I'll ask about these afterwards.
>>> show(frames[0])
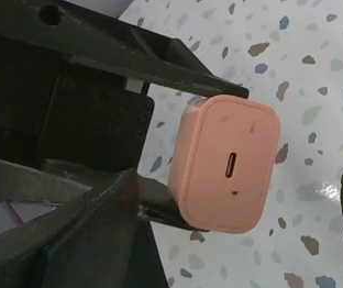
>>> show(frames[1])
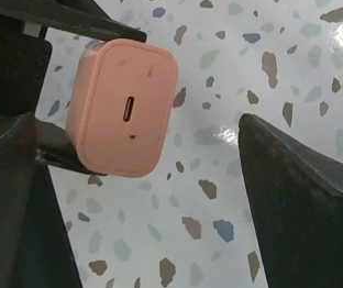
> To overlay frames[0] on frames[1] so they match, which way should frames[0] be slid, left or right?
Left.
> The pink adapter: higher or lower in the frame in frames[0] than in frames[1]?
Lower.
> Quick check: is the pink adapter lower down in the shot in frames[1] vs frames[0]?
No.
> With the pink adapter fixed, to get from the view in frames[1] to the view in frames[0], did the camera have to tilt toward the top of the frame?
Yes.
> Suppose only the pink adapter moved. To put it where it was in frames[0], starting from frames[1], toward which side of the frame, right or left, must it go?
Right.
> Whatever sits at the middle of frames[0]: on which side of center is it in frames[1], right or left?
Left.
